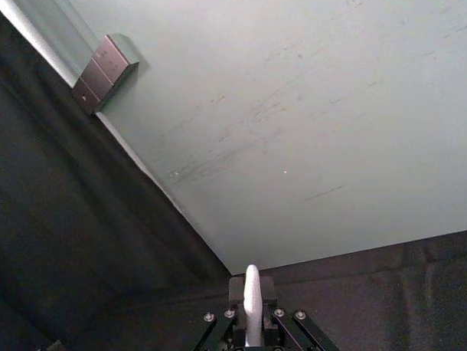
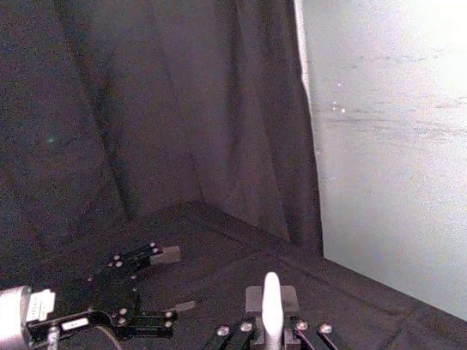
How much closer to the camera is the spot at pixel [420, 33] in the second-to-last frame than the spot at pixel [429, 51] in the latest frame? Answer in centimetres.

9 cm.

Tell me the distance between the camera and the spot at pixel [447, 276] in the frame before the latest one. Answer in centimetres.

Approx. 30 cm.

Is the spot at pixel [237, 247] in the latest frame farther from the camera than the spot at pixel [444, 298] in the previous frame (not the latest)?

Yes.

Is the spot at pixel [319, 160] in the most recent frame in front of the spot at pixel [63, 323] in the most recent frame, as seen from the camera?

No.

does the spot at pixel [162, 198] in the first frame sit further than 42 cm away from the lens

Yes.

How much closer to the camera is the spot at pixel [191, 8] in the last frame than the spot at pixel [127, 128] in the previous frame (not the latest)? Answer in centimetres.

18 cm.

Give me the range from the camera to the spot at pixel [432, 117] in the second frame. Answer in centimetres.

Approx. 62 cm.

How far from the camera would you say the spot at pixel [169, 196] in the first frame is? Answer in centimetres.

Approx. 100 cm.

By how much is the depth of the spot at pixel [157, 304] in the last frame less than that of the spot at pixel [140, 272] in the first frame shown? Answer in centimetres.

46 cm.

